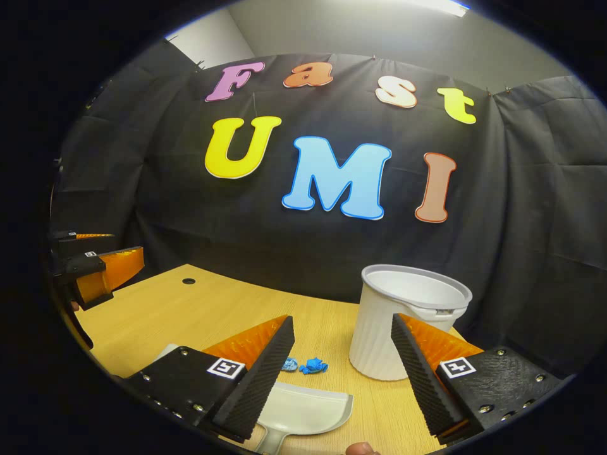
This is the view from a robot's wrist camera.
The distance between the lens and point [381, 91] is 48.4 cm.
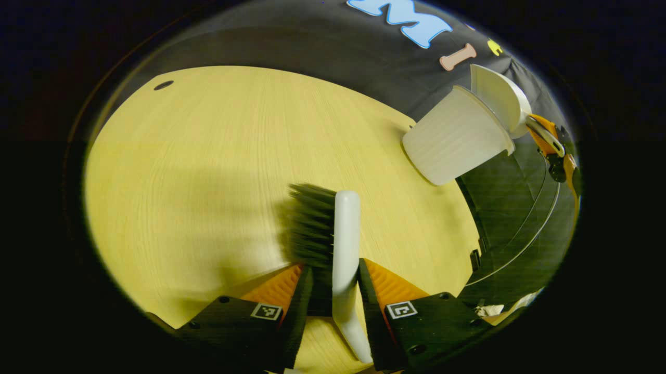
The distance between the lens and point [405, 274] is 16.3 cm.
